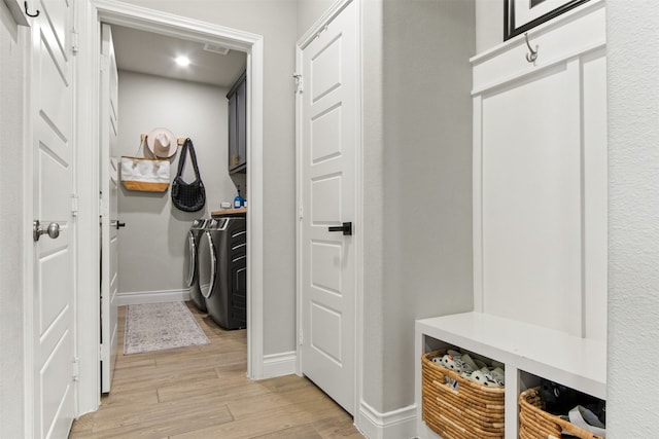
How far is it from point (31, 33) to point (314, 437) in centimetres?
175

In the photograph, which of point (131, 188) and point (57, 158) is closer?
point (57, 158)

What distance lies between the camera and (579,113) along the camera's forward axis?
1.38 m

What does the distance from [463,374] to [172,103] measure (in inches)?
170

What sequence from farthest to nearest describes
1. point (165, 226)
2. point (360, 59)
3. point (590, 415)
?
point (165, 226) → point (360, 59) → point (590, 415)

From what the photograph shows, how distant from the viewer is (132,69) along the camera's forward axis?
4.21 metres

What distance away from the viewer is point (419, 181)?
1.70m

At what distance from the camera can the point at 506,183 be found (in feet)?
5.51

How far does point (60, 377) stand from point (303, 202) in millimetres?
1407

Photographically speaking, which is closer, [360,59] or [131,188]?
[360,59]

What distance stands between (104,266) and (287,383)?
1.19m

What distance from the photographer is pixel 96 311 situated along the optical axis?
192cm

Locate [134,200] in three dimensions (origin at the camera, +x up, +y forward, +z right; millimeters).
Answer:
(207, 4301, -2182)

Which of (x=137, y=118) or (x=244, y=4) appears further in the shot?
(x=137, y=118)

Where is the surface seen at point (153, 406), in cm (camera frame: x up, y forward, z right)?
(-95, 195, -89)

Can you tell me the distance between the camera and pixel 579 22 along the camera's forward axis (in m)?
1.38

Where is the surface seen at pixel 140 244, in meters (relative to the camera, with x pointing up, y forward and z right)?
(-0.28, 4.31, -2.12)

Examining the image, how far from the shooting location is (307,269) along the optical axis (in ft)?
7.46

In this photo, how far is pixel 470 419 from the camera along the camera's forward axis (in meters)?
1.33

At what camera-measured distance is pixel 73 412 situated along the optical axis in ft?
5.83

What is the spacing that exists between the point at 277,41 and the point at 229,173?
8.49 ft

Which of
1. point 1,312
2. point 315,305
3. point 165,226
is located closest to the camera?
point 1,312

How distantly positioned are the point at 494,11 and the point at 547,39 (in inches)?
15.3
